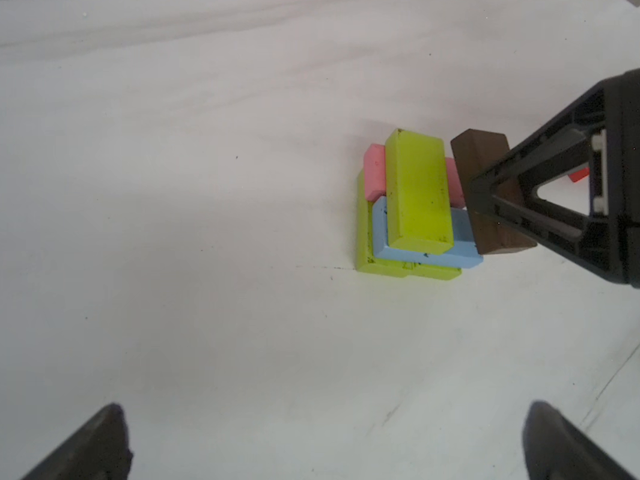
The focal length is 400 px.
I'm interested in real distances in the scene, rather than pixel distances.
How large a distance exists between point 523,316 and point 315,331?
135 millimetres

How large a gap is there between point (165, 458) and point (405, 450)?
113 mm

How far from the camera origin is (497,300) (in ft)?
0.833

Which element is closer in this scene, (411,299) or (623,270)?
(623,270)

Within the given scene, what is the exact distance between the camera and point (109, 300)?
0.195 metres

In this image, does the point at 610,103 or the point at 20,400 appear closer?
the point at 610,103

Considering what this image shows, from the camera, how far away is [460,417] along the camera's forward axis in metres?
0.225

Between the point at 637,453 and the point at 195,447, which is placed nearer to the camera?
the point at 195,447

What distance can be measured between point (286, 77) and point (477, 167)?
13.7 centimetres

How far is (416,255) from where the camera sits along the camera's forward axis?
0.217m

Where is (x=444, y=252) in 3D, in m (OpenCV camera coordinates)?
(0.065, 0.005, 0.211)

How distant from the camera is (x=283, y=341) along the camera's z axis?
8.32 inches

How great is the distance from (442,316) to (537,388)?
6.8 cm

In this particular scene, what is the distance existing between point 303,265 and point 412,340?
0.072 m

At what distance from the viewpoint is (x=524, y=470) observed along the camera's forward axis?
22.5cm

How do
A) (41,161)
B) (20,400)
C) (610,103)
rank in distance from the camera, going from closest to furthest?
(610,103), (20,400), (41,161)

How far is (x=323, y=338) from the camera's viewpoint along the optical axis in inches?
8.57

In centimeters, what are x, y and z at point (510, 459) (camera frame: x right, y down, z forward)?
(10.2, 10.8, 22.5)

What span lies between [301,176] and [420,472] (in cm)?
15.9

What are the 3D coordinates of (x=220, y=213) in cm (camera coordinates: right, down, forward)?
(-5.4, -1.5, 22.3)

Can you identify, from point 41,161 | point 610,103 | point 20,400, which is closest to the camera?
point 610,103

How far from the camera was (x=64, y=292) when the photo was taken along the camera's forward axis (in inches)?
7.53

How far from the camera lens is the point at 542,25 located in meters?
0.363
